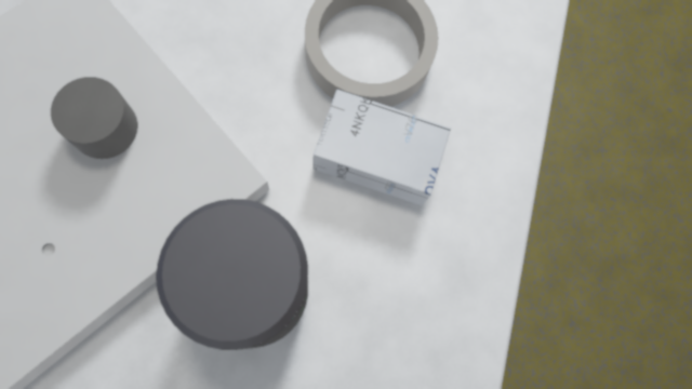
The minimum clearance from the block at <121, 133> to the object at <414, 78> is 7.7 centimetres.
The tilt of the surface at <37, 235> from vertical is 90°.
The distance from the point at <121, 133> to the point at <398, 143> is 17.6 centimetres.
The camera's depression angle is 75°.
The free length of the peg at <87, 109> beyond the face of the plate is 3.2 centimetres.
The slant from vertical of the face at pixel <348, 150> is 90°.
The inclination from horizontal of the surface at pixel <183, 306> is 0°.
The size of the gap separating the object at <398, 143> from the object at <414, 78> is 0.4 centimetres.
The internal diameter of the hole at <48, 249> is 0.8 centimetres.
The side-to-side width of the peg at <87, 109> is 4.4 centimetres.
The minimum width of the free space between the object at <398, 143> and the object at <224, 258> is 5.6 centimetres.
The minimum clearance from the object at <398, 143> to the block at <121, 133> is 3.3 centimetres.
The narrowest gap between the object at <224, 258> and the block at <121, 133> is 0.9 centimetres.
